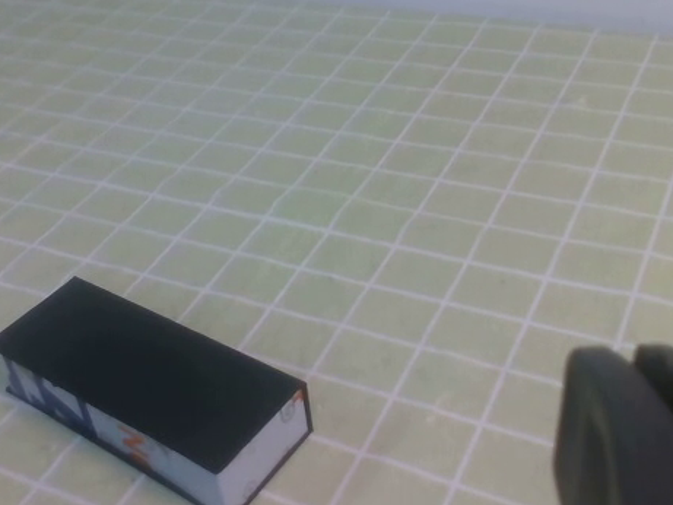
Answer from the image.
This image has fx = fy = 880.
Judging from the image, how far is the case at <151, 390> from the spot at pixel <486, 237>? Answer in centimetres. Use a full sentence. The spot at pixel <486, 237> lies at a distance from the case at <151, 390> of about 24.9 centimetres.
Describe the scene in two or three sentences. A rectangular box with a black top and partly white sides rests on a pale greenish surface marked with a grid of white lines. Dark, blurry gripper fingers show at the lower right edge. The rest of the surface is mostly empty.
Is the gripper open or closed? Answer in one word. Closed
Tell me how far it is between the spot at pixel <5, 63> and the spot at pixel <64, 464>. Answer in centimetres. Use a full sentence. Measured point to point, the spot at pixel <5, 63> and the spot at pixel <64, 464> are 53.4 centimetres apart.
